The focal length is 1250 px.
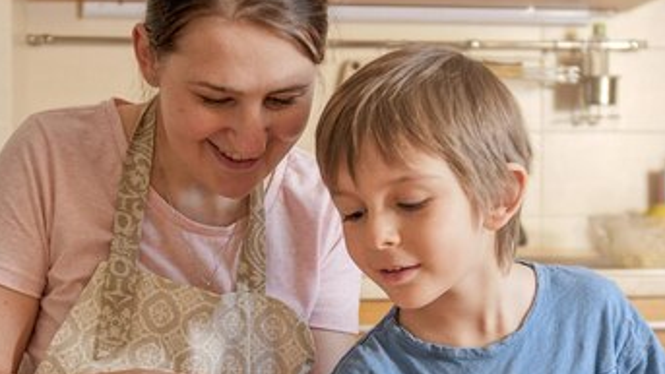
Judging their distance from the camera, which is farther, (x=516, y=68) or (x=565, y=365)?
(x=516, y=68)

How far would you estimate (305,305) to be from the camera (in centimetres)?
153

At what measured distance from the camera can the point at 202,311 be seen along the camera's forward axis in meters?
1.44

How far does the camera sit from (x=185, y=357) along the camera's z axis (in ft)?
4.69

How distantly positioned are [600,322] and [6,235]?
667 millimetres

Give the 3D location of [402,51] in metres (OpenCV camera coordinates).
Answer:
(0.07, -0.15, 1.35)

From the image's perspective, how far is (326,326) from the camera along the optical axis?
5.05 feet

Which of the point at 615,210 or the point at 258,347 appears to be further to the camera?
the point at 615,210

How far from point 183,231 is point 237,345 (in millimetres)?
152

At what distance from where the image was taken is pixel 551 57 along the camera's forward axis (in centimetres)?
315

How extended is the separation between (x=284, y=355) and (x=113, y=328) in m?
0.20

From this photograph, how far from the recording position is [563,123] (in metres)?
3.15

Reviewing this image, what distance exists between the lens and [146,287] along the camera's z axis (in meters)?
1.44

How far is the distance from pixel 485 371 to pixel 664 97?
2.04 meters

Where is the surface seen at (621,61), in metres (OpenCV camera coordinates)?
(0.72, -0.32, 3.17)

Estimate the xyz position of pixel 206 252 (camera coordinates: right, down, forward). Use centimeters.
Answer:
(-15, 8, 149)

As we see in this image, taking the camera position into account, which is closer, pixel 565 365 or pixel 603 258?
pixel 565 365

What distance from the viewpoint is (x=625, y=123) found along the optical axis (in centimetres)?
316

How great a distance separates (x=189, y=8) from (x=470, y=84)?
31 centimetres

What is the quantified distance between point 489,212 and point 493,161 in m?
0.05

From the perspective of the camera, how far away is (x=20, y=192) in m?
1.44
